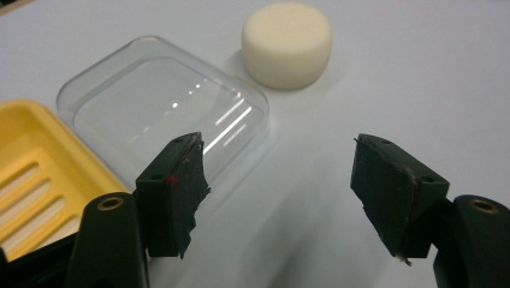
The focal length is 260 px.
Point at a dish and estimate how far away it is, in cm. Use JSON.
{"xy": [36, 174], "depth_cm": 15.5}
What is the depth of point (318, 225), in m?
0.138
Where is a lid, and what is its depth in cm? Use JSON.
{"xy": [162, 102], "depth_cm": 19.4}
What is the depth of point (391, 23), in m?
0.232
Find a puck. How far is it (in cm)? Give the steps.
Location: (288, 42)
Edges: (242, 46), (331, 46)
Span in the image = 331 − 242 = 89 px
True span ≈ 6.0 cm
Depth = focal length × true span / span in the image = 260 × 6.0 / 89 = 17.5 cm
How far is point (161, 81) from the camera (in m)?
0.207
